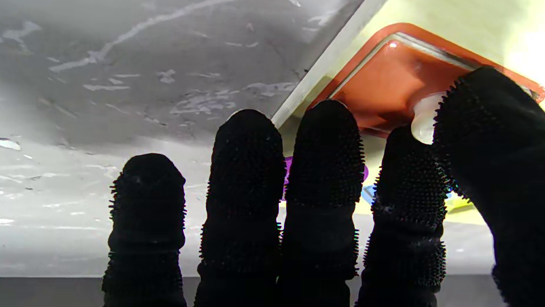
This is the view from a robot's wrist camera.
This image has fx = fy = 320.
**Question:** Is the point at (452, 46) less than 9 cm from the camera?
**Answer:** Yep

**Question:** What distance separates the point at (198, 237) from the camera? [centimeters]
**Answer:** Roughly 24.3 cm

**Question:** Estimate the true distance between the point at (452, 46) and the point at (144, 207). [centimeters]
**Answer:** Roughly 9.5 cm

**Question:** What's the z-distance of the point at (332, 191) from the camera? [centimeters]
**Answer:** Roughly 9.1 cm

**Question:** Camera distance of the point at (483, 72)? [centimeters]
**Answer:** Roughly 7.3 cm

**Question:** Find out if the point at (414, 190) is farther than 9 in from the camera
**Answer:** Nope

